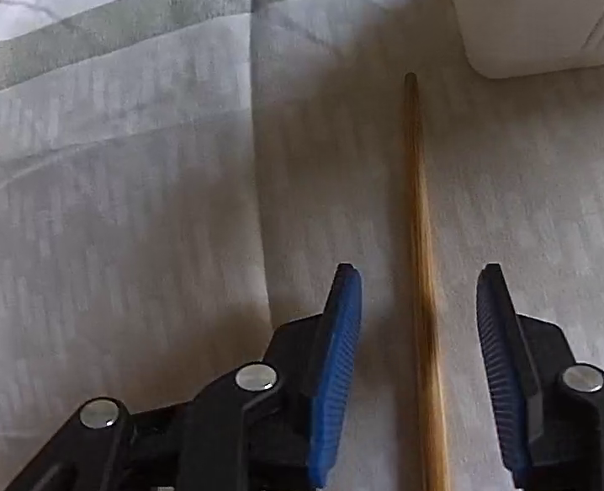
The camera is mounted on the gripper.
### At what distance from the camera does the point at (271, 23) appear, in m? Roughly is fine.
Roughly 0.16 metres.

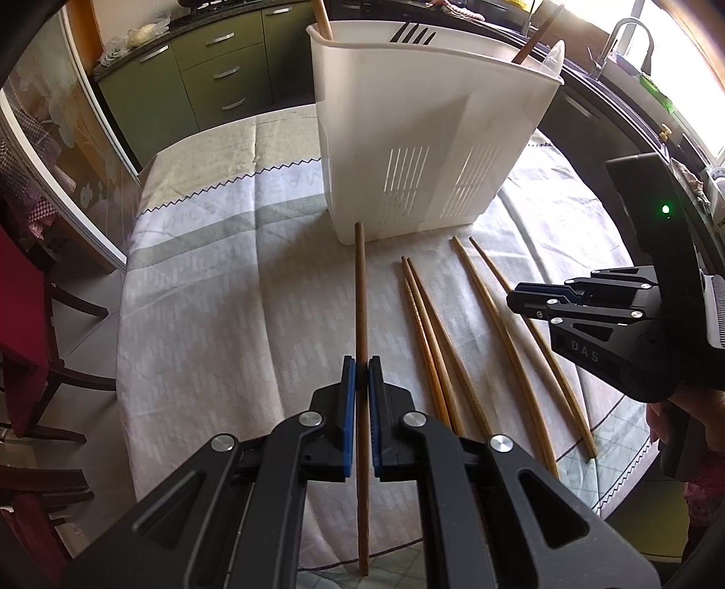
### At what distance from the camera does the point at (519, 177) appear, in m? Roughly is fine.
Roughly 0.27 metres.

